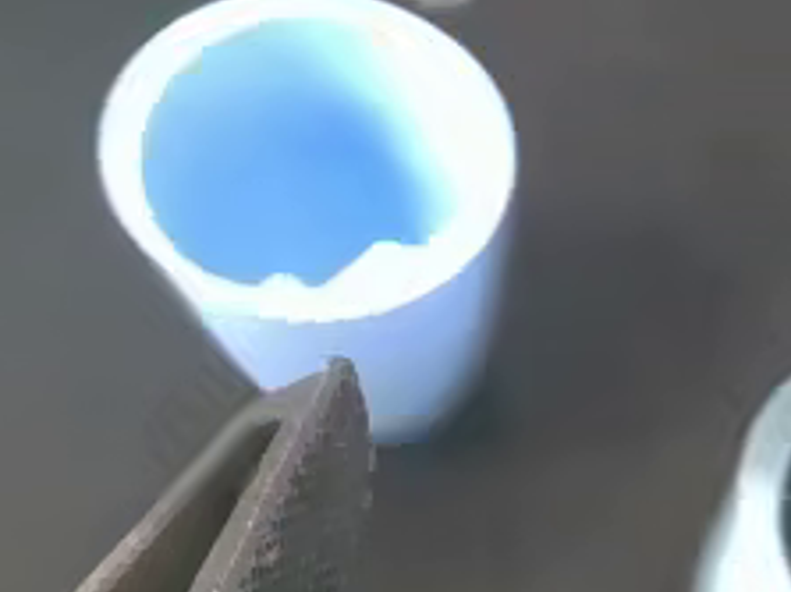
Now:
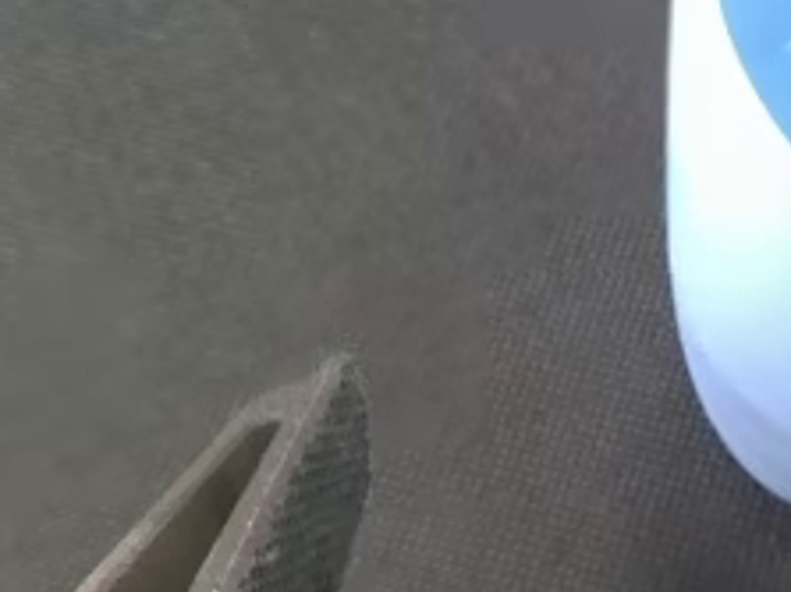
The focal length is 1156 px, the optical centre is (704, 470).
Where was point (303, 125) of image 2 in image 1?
[6, 258]
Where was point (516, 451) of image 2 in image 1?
[156, 426]
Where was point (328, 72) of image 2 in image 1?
[18, 224]
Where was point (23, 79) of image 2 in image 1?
out of view
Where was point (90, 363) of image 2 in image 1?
out of view
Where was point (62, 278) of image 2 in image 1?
out of view
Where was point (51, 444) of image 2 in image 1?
out of view
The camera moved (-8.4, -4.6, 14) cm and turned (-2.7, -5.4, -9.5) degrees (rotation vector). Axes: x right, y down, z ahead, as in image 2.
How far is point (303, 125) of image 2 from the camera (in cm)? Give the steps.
Match in image 1: (6, 258)
Lens distortion: too large to triangulate
Depth ≈ 19.5 cm
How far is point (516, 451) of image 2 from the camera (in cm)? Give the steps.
Match in image 1: (156, 426)
Lens distortion: small
With the camera's turn undone = (156, 426) rotated by (2.7, 5.4, 9.5) degrees = (300, 296)
Disparity in x = 300 - 516 = -216 px
Pixels from centre = 300 - 704 = -404 px
Depth = (focal length · move right - pixels from centre · move ahead) / disparity = (1156 · (-8.4) - (-404) · 14) / (-216) = (-9710.4 - (-5656)) / (-216) = -4054.4 / (-216) = 18.8 cm
